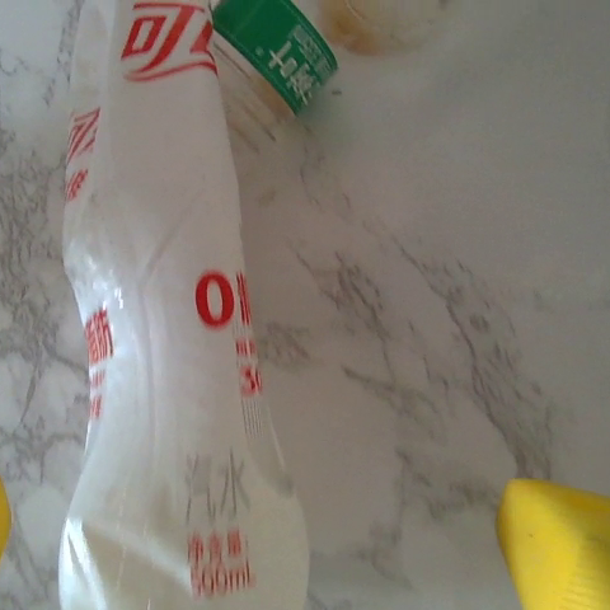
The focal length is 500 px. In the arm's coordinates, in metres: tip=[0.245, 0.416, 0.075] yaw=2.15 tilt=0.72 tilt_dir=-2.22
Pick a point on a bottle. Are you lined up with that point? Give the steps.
Bottle: at (187, 520)
Going straight down, the gripper lands at: (270, 494)
Error right in the picture ≈ -0.015 m
Error up in the picture ≈ -0.005 m
Picture right, in the arm's axes = (cos(yaw), sin(yaw)) = (cos(2.15), sin(2.15)) = (-0.547, 0.837)
Picture up, in the arm's axes = (-sin(yaw), cos(yaw)) = (-0.837, -0.547)
Move = error right · picture right + error up · picture up = -0.015 · (-0.547, 0.837) + (-0.005) · (-0.837, -0.547) = (0.012, -0.010) m
Goal = tip + move = (0.245, 0.416) + (0.012, -0.010) = (0.257, 0.406) m
Length of the move = √(0.012² + (-0.010)²) = 0.016 m
Lined up (within 0.02 m)? 0.016 < 0.02, so yes
